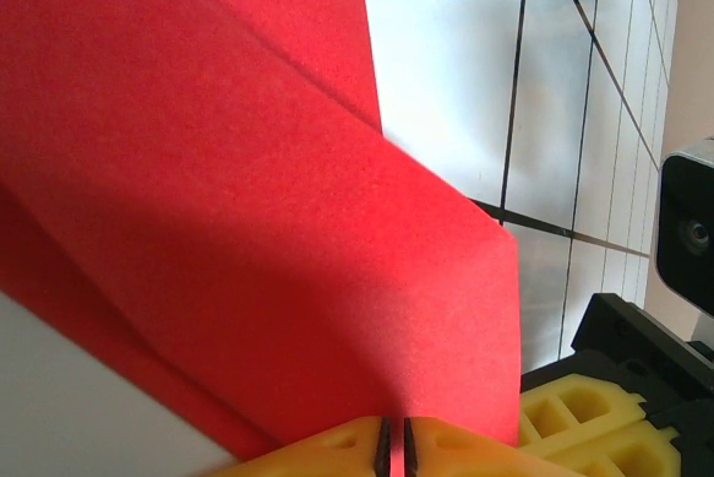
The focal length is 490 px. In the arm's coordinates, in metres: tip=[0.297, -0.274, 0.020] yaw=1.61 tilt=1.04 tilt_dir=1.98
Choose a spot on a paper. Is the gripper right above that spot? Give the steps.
Paper: at (245, 210)
Where the gripper would land: (396, 438)
Error right in the picture ≈ -0.029 m
Error up in the picture ≈ 0.044 m
Picture right, in the arm's axes = (cos(yaw), sin(yaw)) = (cos(1.61), sin(1.61)) = (-0.039, 0.999)
Picture up, in the arm's axes = (-sin(yaw), cos(yaw)) = (-0.999, -0.039)
Move = error right × picture right + error up × picture up = -0.029 × (-0.039, 0.999) + 0.044 × (-0.999, -0.039) = (-0.043, -0.031) m
Goal = tip + move = (0.297, -0.274) + (-0.043, -0.031) = (0.254, -0.305) m
Length of the move = √((-0.043)² + (-0.031)²) = 0.053 m
Lined up (within 0.02 m)? 0.053 ≥ 0.02, so no
